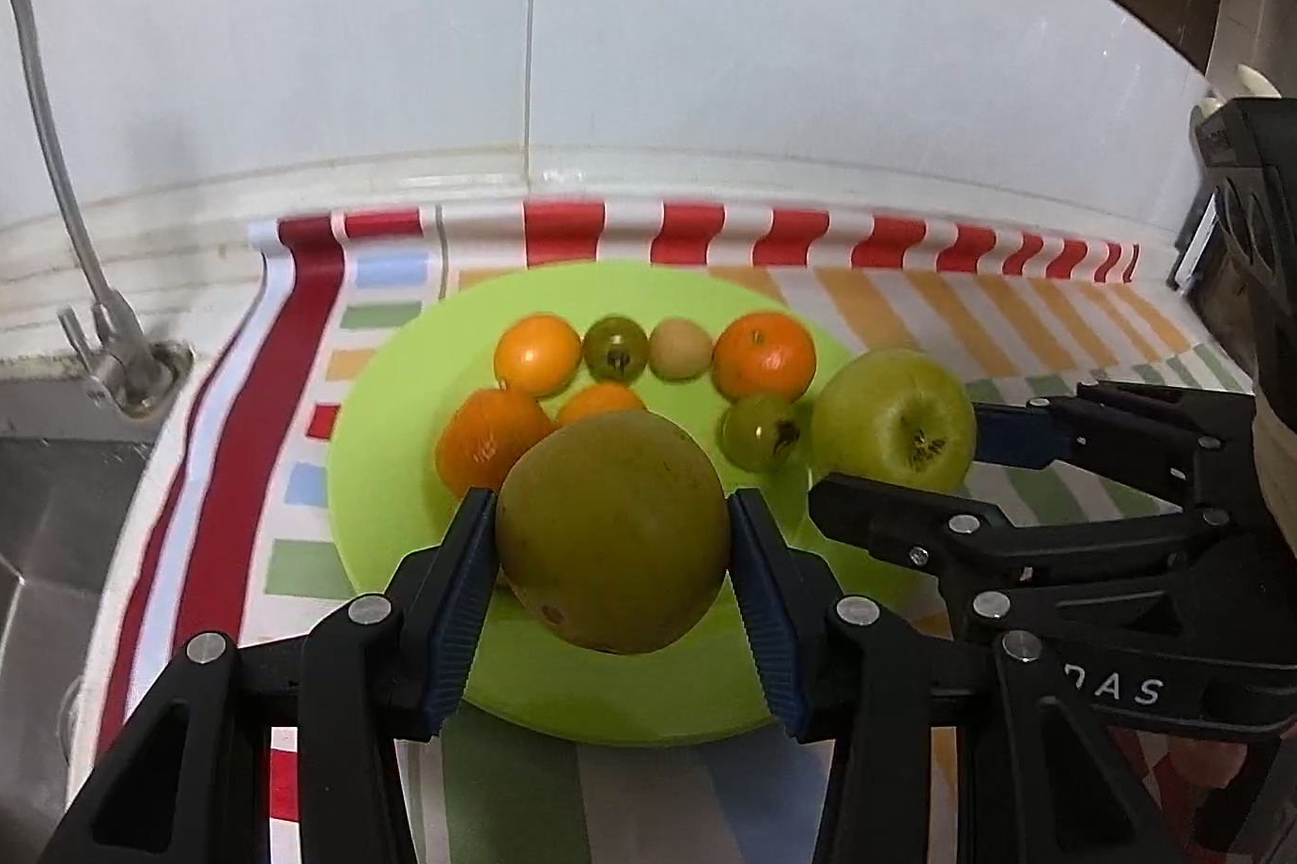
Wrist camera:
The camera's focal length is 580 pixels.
Input: Would you mind estimating how wide the large yellow-green pear is?
A: 181 mm B: 71 mm C: 114 mm D: 45 mm
Output: D
Input: Say the depth of the apple.
A: 138 mm B: 246 mm
Output: A
Input: please estimate depth for the lime green plate
A: 122 mm B: 181 mm
Output: B
